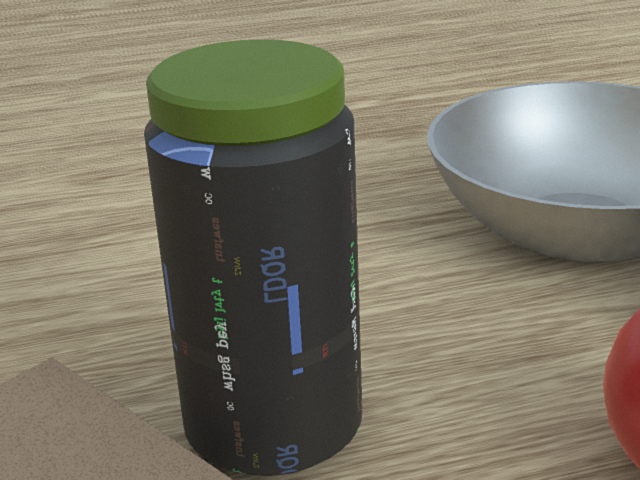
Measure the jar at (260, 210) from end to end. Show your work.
Real size ≈ 16.1 cm
Edges: (237, 40), (295, 471)
Size in pixels = √((295 - 237)² + (471 - 40)²) = 435 px
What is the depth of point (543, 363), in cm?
44.7
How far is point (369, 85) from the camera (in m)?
0.764
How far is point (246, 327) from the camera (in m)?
0.351
